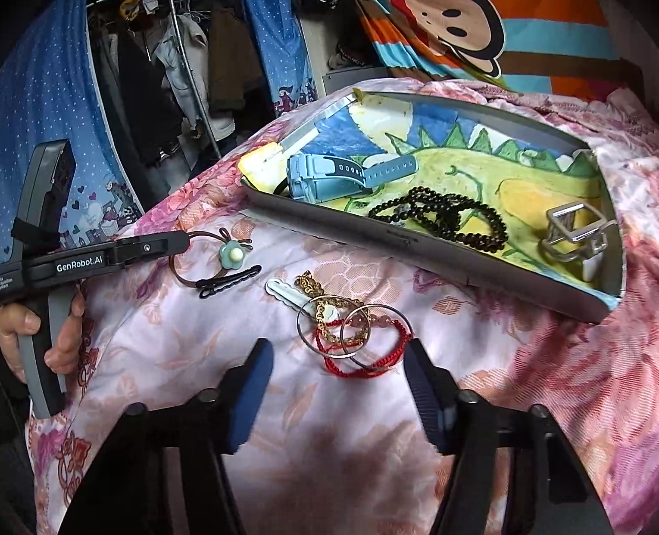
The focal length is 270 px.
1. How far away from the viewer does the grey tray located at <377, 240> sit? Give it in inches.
7.5 inches
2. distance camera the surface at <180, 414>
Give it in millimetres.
64 millimetres
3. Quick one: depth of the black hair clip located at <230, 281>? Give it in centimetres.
20.3 centimetres
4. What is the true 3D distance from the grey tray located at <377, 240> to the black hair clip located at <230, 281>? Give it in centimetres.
11.9 centimetres
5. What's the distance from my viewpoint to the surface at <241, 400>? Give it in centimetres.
7.4 centimetres
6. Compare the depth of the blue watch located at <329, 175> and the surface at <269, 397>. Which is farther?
the blue watch located at <329, 175>
